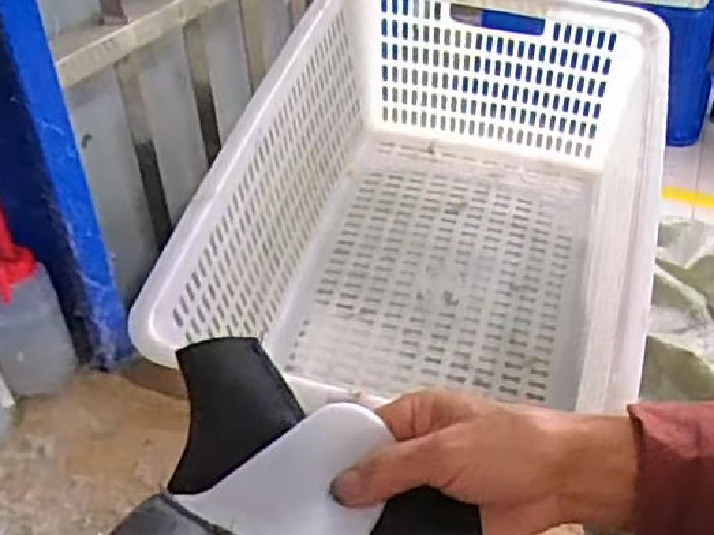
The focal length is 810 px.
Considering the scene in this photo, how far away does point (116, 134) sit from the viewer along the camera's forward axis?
2.685 feet

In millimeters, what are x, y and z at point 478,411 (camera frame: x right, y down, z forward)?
(61, 72, 404)

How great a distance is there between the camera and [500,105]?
103.0 centimetres

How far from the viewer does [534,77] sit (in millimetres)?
984

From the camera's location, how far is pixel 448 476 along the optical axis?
0.389m

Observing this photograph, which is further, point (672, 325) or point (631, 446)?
point (672, 325)

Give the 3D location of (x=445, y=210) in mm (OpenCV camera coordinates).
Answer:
(114, -72, 1013)

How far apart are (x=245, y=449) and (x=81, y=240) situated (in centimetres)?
25.1

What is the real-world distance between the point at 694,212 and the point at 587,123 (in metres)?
1.023

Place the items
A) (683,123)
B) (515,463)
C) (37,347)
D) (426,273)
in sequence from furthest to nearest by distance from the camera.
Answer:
(683,123) > (426,273) > (37,347) > (515,463)

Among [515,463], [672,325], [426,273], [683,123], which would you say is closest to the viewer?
[515,463]

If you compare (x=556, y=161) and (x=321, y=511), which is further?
(x=556, y=161)

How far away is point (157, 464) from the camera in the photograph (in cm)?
59.3

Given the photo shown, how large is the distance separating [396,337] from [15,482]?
412 millimetres

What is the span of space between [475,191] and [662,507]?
26.45 inches

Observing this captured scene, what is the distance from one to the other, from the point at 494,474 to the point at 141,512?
164 mm

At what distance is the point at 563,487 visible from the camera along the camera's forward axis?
390mm

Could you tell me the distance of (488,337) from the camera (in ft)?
2.943

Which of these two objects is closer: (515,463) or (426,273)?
(515,463)

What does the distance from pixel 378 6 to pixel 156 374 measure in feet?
1.758

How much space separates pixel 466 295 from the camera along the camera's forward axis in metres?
0.930

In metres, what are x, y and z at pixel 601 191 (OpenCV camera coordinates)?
(0.316, -0.097, 1.009)

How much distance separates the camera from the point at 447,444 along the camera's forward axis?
39.0 centimetres
